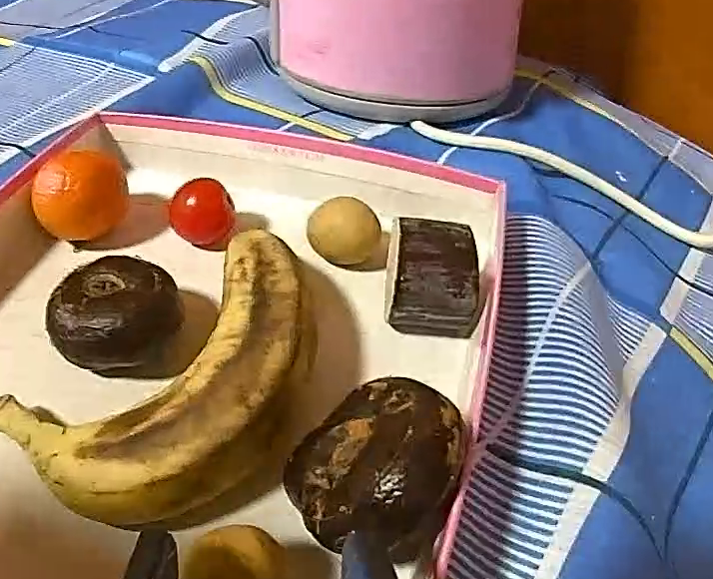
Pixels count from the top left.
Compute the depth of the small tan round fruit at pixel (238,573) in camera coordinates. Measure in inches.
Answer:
5.1 in
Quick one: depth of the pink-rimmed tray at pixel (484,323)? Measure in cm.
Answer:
18.5 cm
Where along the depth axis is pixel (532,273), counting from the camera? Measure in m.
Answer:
0.224 m
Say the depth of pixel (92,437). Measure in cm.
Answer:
14.5 cm
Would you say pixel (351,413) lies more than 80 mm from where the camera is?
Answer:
yes
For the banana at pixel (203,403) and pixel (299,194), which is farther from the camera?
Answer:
pixel (299,194)
